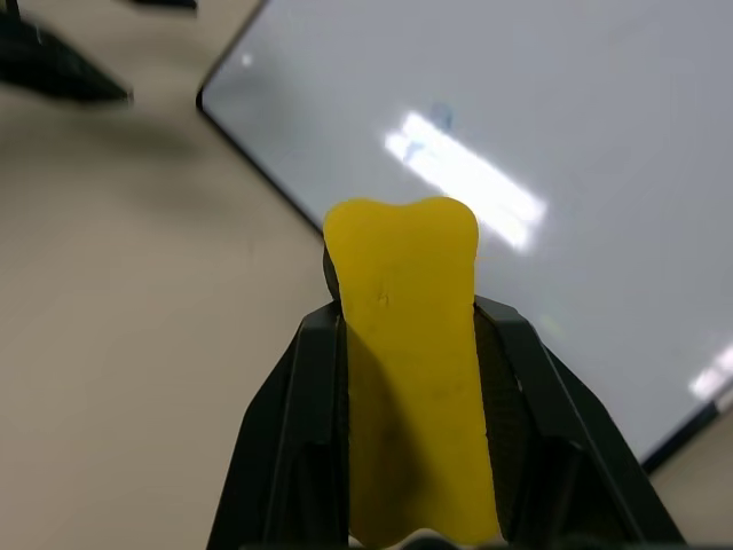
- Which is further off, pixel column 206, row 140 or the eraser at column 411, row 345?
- Looks like pixel column 206, row 140.
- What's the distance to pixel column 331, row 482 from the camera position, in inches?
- Maybe 2.5 in.
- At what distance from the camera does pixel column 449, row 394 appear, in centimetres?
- Close to 8.4 cm.
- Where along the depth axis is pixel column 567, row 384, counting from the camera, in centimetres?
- 6.9 cm, roughly.
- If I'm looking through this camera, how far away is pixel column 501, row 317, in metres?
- That's 0.083 m.
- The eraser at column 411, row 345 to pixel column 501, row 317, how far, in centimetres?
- Close to 1.7 cm.
